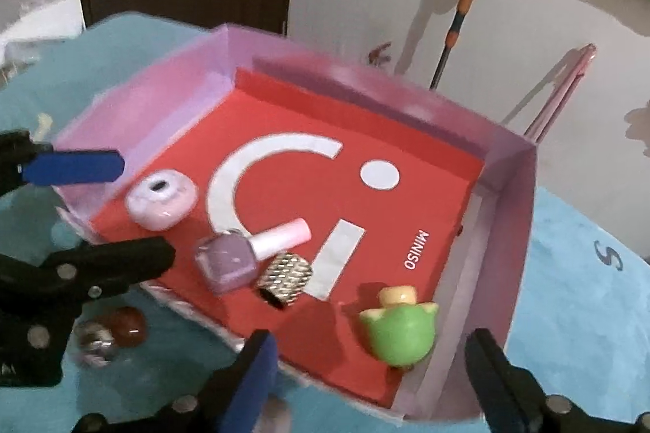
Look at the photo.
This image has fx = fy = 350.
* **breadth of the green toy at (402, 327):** 37 mm
